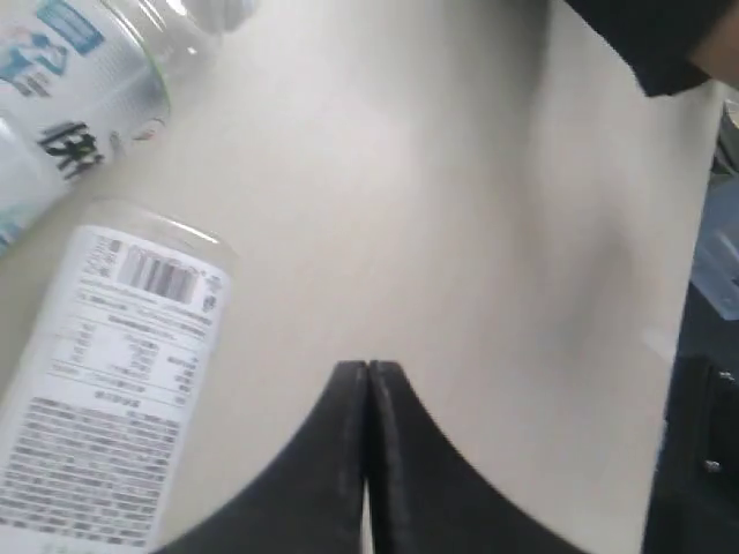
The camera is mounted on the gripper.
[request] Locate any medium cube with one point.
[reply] I can't spot any medium cube.
[request] At which pixel can you see any dark shapes, and how far away, in inches?
[reply] [699, 462], 15.3 inches
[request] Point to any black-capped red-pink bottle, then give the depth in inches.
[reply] I can't spot any black-capped red-pink bottle.
